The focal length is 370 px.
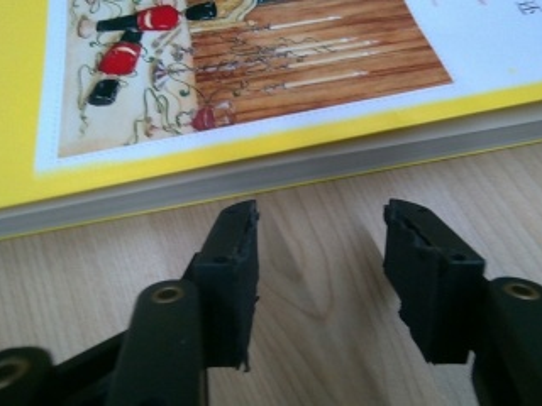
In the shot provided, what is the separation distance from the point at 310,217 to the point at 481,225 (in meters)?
0.056

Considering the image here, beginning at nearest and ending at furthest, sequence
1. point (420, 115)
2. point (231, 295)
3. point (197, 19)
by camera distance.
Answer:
point (231, 295) → point (420, 115) → point (197, 19)

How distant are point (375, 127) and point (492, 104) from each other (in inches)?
1.40

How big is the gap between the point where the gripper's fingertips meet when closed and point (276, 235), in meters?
0.015

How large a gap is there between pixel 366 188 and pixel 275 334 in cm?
5.4

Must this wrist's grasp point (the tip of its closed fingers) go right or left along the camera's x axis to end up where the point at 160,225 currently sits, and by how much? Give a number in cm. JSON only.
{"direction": "left", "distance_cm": 5.0}

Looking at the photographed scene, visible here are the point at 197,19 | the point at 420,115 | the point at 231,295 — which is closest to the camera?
the point at 231,295

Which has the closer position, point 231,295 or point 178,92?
point 231,295

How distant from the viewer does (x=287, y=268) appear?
0.372ft

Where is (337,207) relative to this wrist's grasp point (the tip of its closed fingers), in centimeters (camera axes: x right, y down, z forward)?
(0.6, -0.5, 0.7)

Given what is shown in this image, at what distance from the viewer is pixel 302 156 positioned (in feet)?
0.352

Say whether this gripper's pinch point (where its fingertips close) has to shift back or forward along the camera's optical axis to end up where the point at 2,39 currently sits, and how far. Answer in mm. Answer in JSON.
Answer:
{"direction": "forward", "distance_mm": 23}

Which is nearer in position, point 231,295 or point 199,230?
point 231,295

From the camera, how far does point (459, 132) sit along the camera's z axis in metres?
0.109

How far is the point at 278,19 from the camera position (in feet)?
0.397

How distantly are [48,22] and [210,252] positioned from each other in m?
0.120

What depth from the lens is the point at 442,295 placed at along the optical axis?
6.5cm

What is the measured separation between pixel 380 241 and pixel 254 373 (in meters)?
0.054

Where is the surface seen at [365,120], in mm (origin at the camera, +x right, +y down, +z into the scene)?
(27, -23, 103)

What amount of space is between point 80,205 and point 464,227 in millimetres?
121

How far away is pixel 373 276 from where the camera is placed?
11.2cm

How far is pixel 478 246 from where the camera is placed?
4.46 inches

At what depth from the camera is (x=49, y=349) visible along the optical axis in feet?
0.348

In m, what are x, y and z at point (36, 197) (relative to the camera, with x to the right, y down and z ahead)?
(-0.069, -0.002, 0.112)

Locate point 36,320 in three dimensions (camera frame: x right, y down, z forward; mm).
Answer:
(-66, 33, 108)

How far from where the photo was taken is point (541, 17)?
113mm

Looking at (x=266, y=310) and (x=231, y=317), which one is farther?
(x=266, y=310)
